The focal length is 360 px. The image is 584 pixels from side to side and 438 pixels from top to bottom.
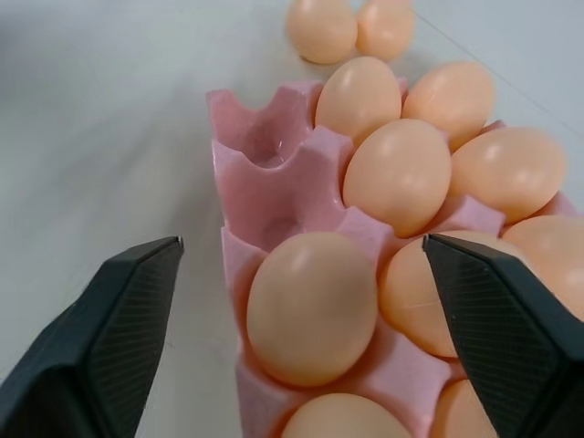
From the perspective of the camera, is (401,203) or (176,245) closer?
(176,245)

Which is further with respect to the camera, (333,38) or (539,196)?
(333,38)

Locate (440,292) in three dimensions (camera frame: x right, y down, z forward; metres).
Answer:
(0.040, 0.019, 0.093)

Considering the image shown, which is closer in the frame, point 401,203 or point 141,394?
point 141,394

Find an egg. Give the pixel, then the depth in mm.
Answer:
[312, 305], 91 mm

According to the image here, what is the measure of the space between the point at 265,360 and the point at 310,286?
0.075 feet

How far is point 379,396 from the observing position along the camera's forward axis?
9.6 cm

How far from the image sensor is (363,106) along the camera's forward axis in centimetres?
14.1

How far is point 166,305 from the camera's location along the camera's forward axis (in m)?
0.09

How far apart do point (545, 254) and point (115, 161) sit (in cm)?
17.2

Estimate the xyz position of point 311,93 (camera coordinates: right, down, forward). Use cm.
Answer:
(1.1, -5.5, 15.9)

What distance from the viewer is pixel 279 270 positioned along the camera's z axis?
0.316 ft

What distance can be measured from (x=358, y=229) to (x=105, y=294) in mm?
82

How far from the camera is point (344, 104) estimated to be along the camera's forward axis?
143 mm

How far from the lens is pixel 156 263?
8.3cm

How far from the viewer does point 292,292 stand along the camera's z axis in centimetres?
9.2

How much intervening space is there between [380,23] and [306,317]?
0.545ft

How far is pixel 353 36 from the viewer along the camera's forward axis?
0.614 feet
